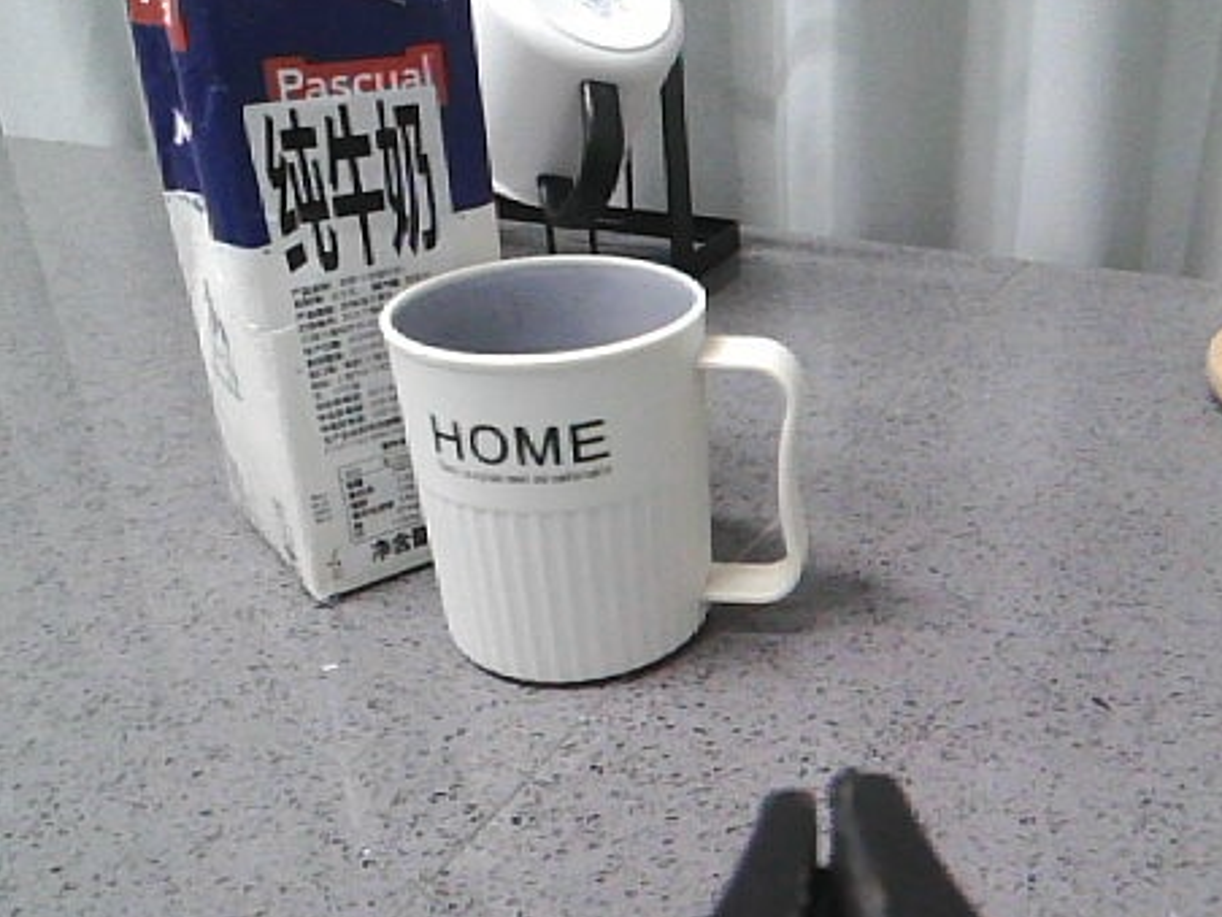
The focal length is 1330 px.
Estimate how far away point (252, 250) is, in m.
0.344
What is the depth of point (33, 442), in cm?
49.6
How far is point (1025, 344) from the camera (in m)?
0.582
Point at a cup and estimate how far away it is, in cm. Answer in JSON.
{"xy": [550, 371], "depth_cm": 31.3}
